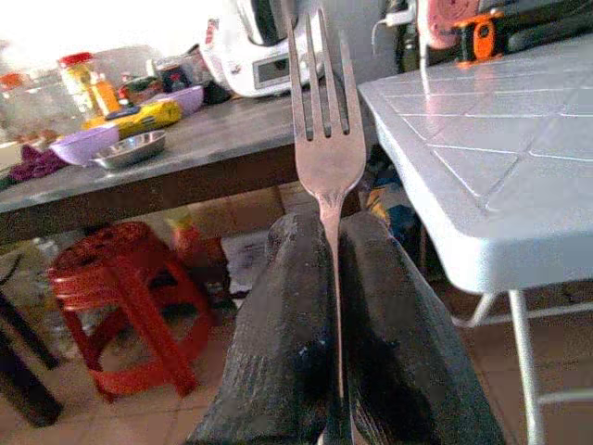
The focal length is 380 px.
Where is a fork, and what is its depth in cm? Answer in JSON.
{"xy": [330, 161], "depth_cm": 11.6}
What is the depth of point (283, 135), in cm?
62.1
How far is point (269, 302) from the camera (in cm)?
6.5
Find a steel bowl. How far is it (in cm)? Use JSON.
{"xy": [139, 147], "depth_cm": 68.8}
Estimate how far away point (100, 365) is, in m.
1.147
